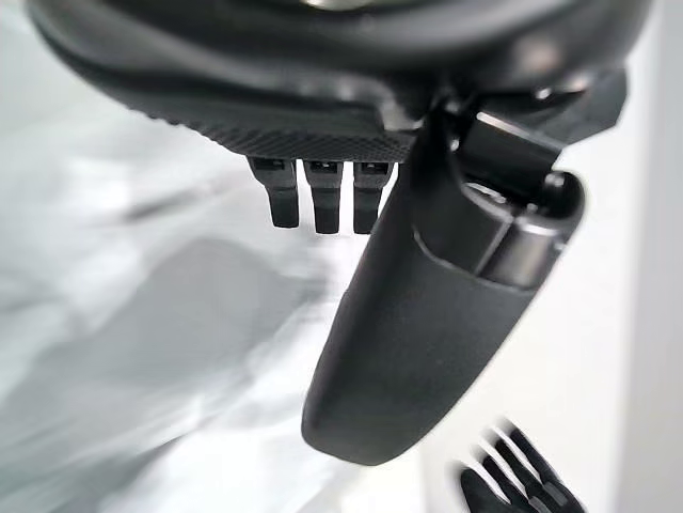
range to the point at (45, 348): 0.22 metres
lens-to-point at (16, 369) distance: 0.21 metres
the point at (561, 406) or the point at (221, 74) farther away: the point at (561, 406)
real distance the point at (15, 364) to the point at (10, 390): 0.02 metres
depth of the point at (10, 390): 0.21 metres
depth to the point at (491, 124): 0.05 metres
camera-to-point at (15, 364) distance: 0.21 metres
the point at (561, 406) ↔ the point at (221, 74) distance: 0.77 metres
